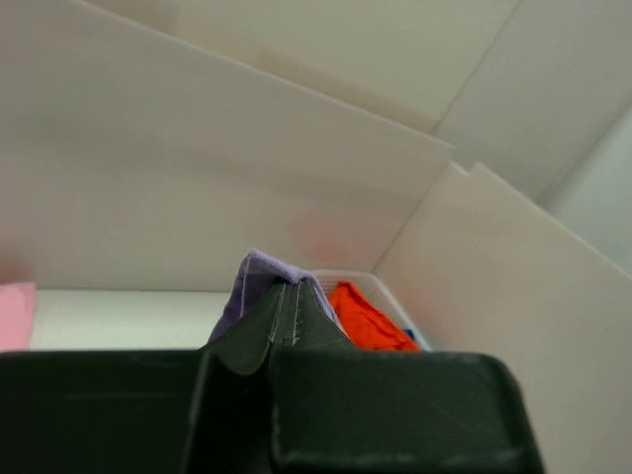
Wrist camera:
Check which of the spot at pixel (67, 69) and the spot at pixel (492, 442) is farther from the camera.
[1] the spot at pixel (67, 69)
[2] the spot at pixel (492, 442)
1
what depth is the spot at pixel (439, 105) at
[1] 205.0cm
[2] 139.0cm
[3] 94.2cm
3
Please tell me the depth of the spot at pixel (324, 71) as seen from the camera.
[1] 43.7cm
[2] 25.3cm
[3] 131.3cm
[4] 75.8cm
4
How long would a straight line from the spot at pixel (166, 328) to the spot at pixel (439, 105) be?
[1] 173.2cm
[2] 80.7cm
2
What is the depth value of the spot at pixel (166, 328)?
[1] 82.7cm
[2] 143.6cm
1
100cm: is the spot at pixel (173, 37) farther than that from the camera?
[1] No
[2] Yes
1
